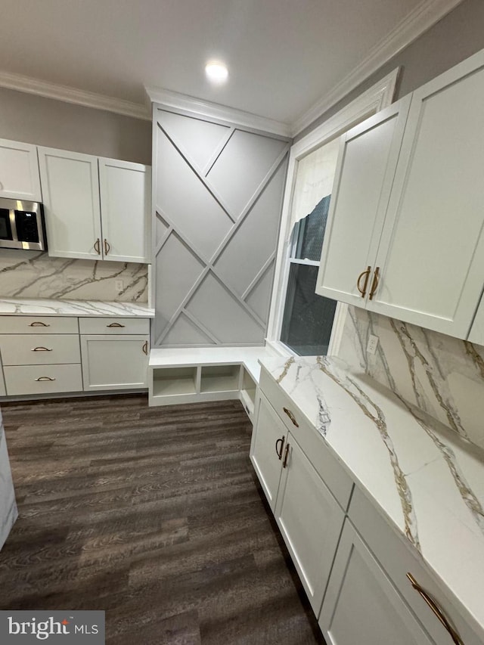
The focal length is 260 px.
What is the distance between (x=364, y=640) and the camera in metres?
0.82

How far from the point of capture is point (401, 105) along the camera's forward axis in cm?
107

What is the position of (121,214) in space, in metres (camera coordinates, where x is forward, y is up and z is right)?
(2.43, 1.01, -1.12)

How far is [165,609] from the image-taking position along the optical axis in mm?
1147

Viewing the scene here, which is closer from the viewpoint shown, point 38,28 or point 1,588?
point 1,588

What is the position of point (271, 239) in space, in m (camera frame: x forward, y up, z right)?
(2.78, 0.89, 0.32)

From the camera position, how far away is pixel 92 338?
2393 mm

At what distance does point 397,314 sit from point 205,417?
1.93 m

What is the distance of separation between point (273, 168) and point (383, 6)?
4.47 feet

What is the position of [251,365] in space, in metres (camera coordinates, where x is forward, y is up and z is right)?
(2.63, -0.43, 0.10)

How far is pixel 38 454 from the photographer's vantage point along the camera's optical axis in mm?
1859

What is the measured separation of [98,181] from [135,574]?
2.79 meters

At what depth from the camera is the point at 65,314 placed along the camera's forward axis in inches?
89.0

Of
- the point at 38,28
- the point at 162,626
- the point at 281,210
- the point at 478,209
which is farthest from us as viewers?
the point at 281,210

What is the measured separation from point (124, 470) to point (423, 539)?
1790 mm

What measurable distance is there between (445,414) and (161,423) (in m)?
2.05

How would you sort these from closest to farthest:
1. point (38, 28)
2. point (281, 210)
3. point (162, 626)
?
point (162, 626), point (38, 28), point (281, 210)

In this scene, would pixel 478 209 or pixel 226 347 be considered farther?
pixel 226 347

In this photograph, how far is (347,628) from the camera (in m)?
0.88

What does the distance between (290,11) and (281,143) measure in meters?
1.22

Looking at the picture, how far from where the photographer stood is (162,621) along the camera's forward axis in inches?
43.6

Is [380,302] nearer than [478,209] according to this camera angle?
No

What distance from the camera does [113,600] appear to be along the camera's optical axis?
1.15 m
